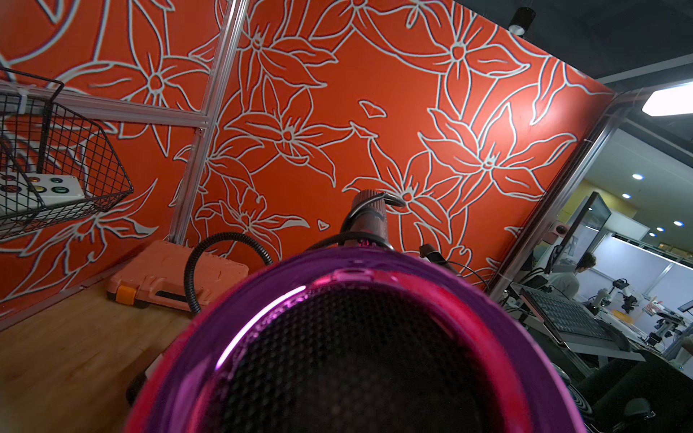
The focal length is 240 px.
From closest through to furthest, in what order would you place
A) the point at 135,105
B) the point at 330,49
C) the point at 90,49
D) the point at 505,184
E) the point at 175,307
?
the point at 90,49 → the point at 135,105 → the point at 175,307 → the point at 330,49 → the point at 505,184

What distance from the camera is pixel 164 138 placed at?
0.632 m

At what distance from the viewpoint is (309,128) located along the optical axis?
2.394 ft

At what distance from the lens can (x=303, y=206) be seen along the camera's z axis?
0.792 metres

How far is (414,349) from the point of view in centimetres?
6.8

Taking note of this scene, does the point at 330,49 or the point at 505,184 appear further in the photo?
the point at 505,184

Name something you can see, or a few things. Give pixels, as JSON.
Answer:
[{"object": "handle", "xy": [365, 213]}, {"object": "ring", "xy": [356, 269]}]

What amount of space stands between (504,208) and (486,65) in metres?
0.382

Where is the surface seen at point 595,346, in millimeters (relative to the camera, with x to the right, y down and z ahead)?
(638, 336, 631)

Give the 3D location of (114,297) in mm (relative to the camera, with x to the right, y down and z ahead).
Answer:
(-547, 190, 560)

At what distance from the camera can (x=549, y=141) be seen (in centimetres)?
68.0

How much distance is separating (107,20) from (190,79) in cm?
21.7

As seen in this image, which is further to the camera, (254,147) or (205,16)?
(254,147)

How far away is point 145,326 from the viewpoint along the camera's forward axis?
21.10 inches

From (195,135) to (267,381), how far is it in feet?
2.786

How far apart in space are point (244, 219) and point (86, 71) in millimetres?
487

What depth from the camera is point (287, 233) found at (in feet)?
2.686

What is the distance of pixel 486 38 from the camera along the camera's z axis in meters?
0.633
